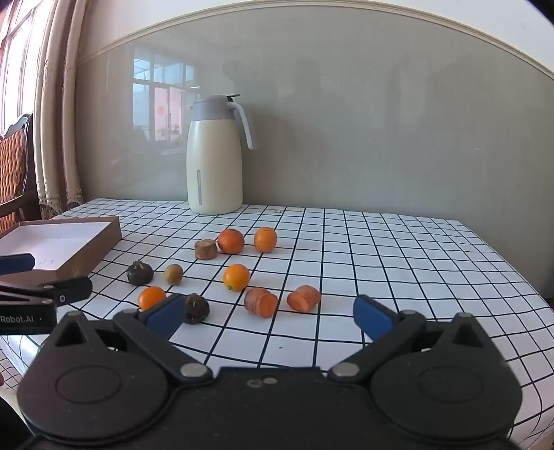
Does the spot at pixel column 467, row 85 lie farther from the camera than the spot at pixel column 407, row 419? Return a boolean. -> True
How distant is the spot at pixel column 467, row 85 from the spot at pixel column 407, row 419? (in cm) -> 76.6
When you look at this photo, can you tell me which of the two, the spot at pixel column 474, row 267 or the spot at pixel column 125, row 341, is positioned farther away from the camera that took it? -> spot at pixel column 474, row 267
